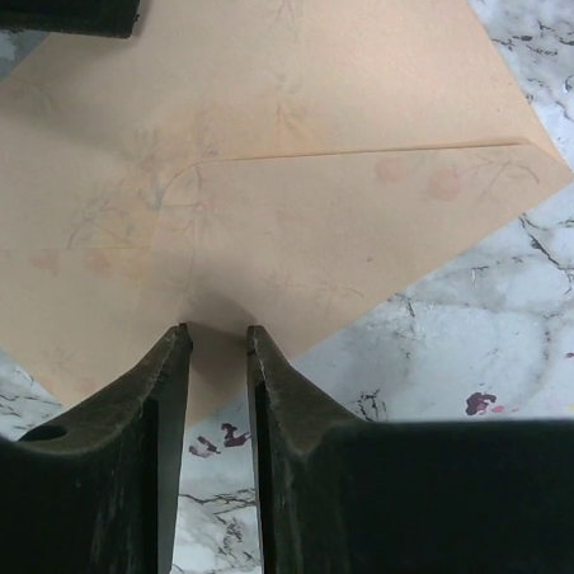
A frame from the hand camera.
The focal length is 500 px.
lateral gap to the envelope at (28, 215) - left by 2.1in
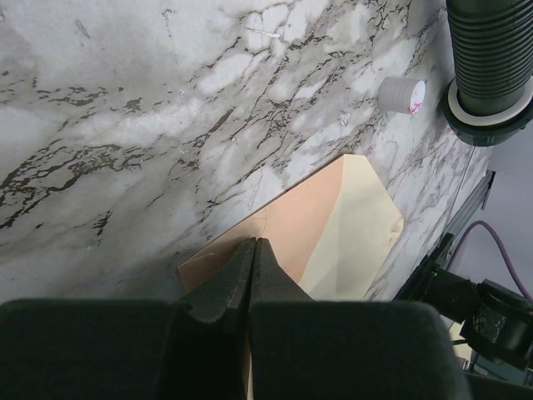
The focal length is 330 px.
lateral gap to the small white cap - right by 3.3in
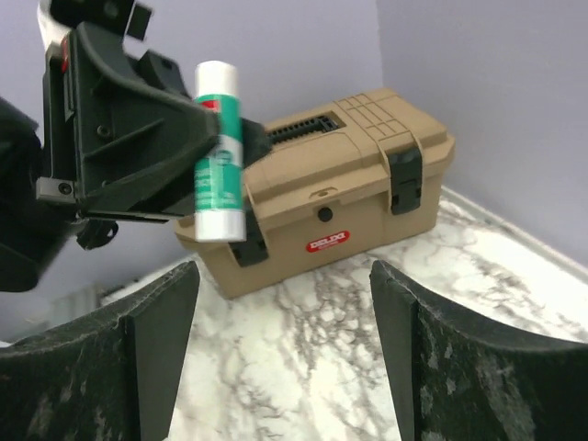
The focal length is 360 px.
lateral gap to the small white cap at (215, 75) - left by 1.1in
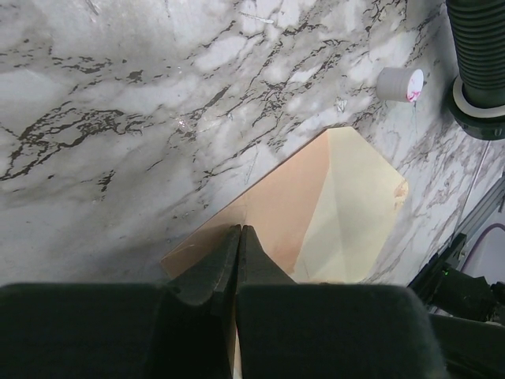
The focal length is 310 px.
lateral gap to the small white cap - right by 3.7in
